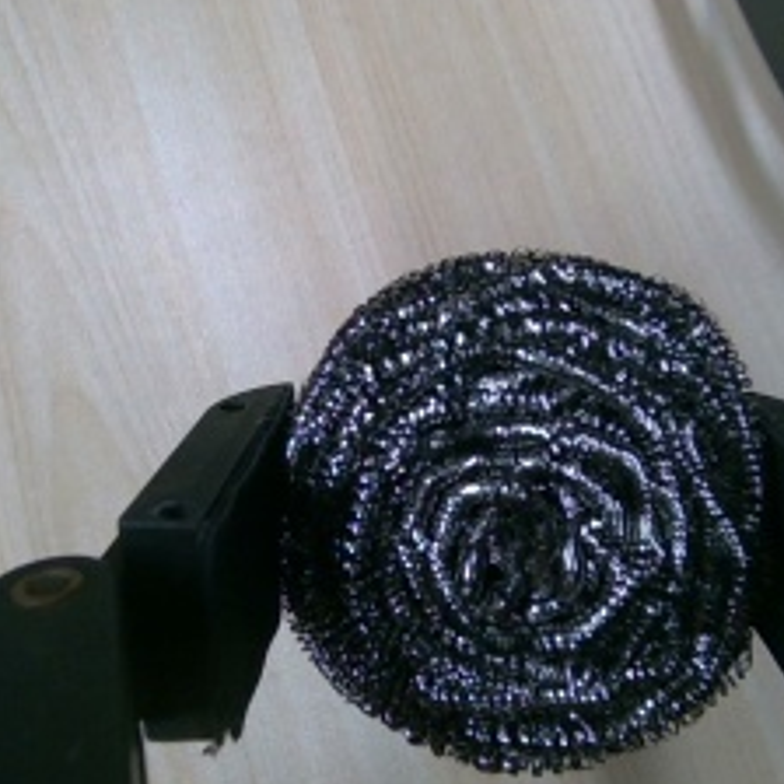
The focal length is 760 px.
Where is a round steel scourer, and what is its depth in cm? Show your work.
Position in the image: (519, 547)
Endpoints: (293, 504), (758, 521)
Size in pixels = √((758 - 293)² + (521 - 504)²) = 465 px
Actual size ≈ 4.4 cm
Distance = focal length · actual size / size in pixels = 760 · 4.4 / 465 = 7.2 cm
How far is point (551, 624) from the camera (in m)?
0.069
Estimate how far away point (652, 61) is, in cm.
15.7
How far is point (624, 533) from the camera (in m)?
0.068
